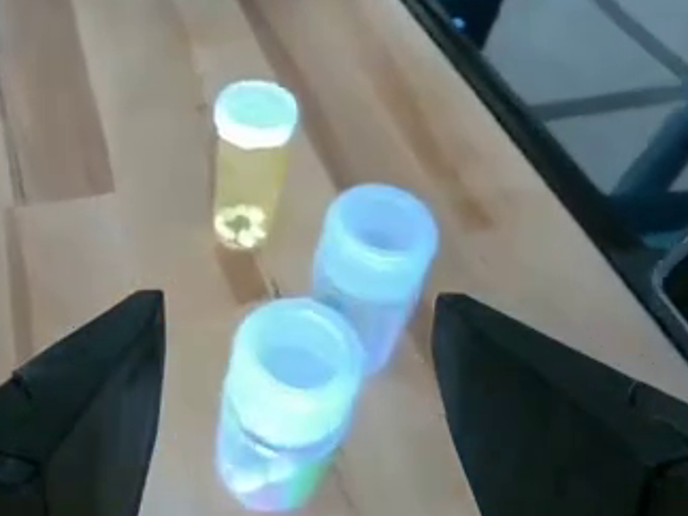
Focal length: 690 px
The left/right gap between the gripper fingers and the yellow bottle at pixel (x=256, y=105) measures 0.008 meters to the left.
